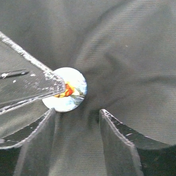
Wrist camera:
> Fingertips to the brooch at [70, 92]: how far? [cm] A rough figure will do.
The gap is 2 centimetres.
